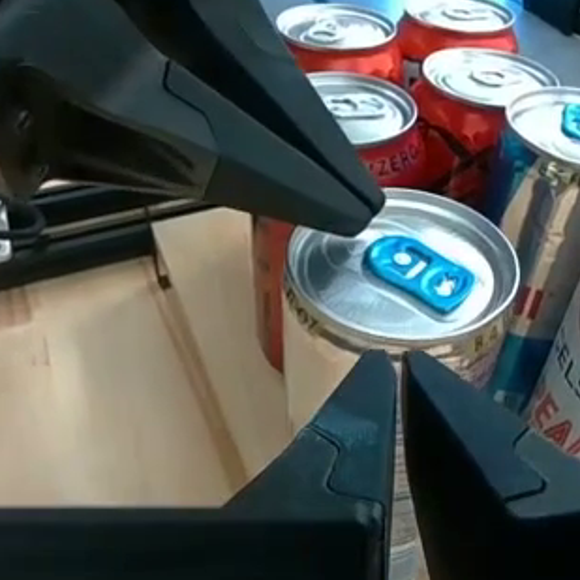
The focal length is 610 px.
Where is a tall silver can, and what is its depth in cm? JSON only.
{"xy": [398, 290], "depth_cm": 13.1}
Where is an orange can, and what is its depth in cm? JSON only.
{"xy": [340, 36], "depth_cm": 26.4}
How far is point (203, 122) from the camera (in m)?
0.115
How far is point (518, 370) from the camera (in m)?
0.225
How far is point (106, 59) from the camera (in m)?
0.104
